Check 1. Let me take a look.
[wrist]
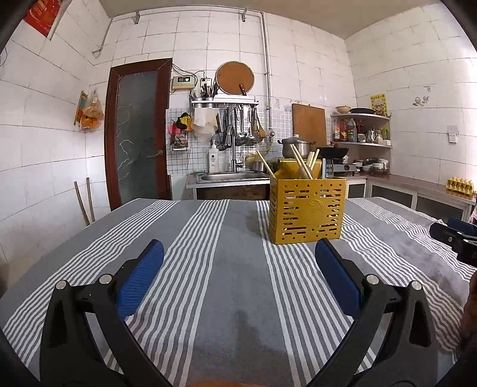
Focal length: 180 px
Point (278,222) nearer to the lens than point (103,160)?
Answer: yes
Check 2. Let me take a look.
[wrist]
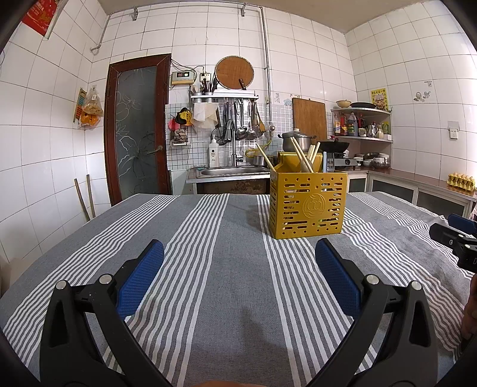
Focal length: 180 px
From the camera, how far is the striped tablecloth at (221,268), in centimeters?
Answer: Somewhere near 25.5 cm.
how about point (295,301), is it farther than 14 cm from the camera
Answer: yes
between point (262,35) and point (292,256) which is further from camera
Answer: Point (262,35) is the farther one.
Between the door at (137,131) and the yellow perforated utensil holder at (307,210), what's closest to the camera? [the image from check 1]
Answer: The yellow perforated utensil holder.
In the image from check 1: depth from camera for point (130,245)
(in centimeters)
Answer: It's 31.0 cm away.
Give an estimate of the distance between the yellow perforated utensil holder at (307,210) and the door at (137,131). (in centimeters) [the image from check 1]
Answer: That's roughly 161.8 cm.
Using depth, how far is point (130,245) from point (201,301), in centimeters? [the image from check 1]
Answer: roughly 20.9 cm
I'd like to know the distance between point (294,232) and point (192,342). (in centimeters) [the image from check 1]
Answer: About 27.1 cm, straight-line.
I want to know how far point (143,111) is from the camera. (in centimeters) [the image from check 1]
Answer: I'd say 140.6 cm.
